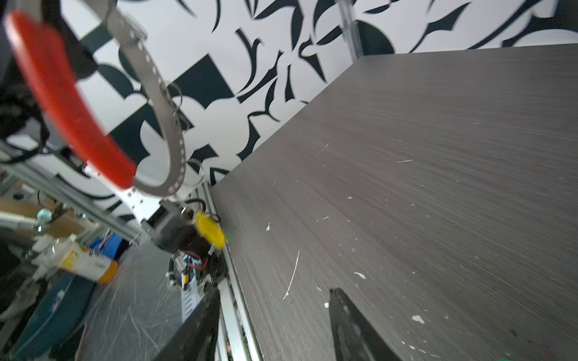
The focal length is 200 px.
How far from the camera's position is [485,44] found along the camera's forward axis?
18.63 inches

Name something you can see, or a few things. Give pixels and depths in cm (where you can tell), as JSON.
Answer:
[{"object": "yellow tag", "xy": [209, 231], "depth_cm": 44.0}, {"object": "hoop", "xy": [166, 125]}]

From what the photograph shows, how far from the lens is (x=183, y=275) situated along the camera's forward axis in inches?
16.51

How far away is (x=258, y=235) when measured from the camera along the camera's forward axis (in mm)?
437

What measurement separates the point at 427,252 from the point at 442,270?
0.95 inches

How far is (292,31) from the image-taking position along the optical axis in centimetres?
67.2

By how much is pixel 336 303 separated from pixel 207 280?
389 millimetres

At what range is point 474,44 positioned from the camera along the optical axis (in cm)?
48.9

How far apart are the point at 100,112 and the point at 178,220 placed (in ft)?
1.347

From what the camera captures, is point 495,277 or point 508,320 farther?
point 495,277

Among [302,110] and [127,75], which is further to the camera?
[302,110]

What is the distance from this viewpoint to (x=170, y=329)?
38.9 cm

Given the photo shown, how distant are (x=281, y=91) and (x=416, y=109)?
0.442 meters

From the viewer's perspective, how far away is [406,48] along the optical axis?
624 millimetres

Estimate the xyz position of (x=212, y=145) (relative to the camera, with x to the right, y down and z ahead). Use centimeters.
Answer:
(-22.4, -12.3, 70.9)

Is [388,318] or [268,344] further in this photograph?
[268,344]

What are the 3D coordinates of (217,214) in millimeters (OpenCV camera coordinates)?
(-164, 83, 570)

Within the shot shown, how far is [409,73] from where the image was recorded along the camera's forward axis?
1.755ft
